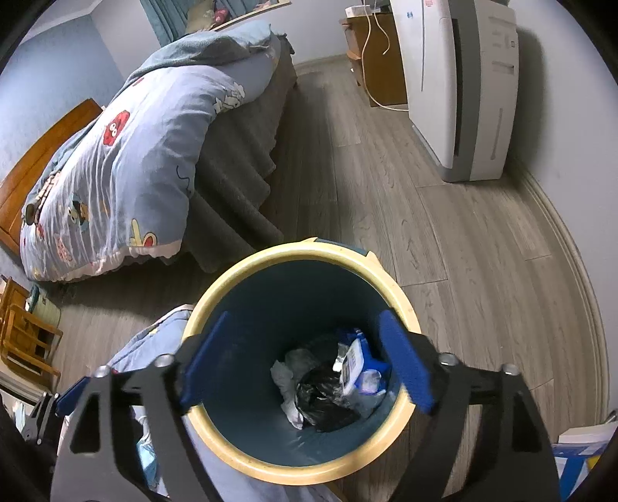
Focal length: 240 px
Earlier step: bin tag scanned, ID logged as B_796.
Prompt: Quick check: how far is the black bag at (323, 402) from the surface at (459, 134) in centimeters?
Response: roughly 67.7cm

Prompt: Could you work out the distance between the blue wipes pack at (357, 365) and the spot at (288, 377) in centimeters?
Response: About 15.9cm apart.

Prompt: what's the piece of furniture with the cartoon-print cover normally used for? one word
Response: Sleeping

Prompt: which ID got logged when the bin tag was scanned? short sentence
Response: The logged bin ID was B_796.

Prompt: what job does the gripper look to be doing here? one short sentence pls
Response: It seems to be handling the trash bin or dropping rubbish into it.

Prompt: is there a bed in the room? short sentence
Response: Yes, there is a bed at the upper left.

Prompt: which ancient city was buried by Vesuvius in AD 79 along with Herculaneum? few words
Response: Pompeii, in Roman Italy

